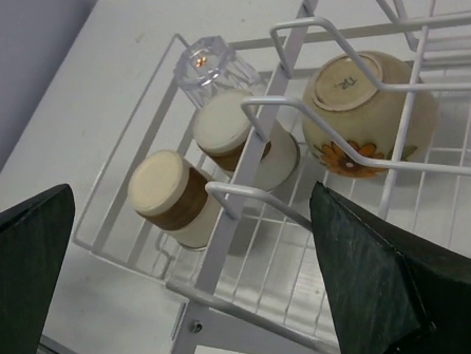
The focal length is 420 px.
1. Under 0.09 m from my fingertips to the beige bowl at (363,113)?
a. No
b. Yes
a
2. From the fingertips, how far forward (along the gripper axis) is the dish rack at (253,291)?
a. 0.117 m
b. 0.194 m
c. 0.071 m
c
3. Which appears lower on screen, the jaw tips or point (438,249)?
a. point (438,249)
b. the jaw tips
a
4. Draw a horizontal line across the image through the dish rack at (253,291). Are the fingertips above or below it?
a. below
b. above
b
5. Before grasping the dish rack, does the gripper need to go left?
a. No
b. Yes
a
